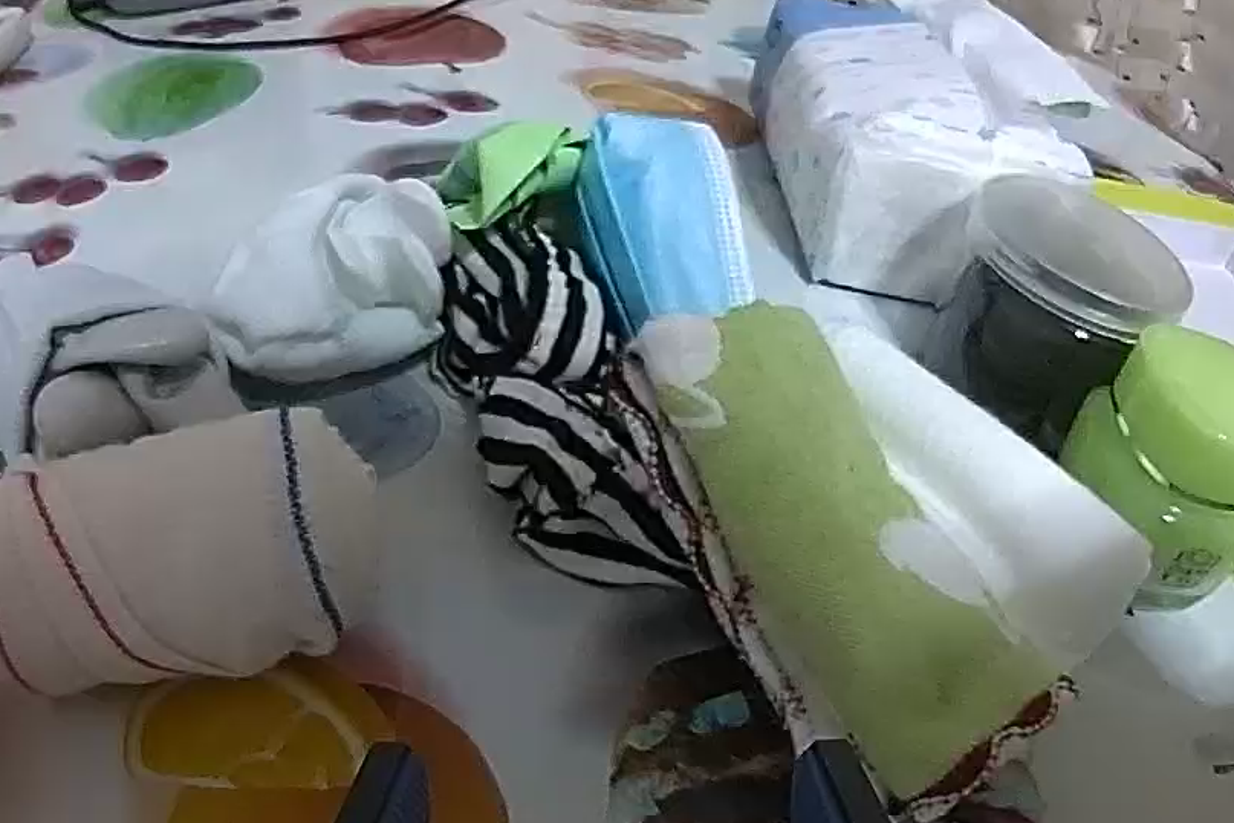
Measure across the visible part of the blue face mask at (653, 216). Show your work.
True size ~ 4.2 cm
Endpoints: (583, 232), (737, 199)
Apparent size = sqrt((737 - 583)**2 + (232 - 199)**2) = 157 px
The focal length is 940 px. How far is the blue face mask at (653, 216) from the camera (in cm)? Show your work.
Depth = focal length * true size / apparent size = 940 * 4.2 / 157 = 25.1 cm
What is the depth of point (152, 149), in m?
0.320
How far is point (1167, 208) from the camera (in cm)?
34.5
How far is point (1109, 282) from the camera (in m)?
0.219
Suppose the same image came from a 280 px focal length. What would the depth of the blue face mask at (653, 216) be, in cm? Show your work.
Depth = focal length * true size / apparent size = 280 * 4.2 / 157 = 7.5 cm
